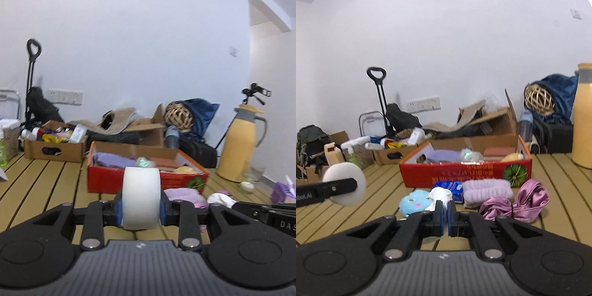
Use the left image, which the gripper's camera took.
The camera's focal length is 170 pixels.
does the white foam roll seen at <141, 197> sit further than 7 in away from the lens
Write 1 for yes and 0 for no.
0
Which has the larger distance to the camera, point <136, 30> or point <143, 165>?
point <136, 30>
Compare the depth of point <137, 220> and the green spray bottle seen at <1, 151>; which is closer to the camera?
point <137, 220>
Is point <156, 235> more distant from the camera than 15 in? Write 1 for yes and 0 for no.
0
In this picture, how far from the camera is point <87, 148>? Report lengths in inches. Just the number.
25.7
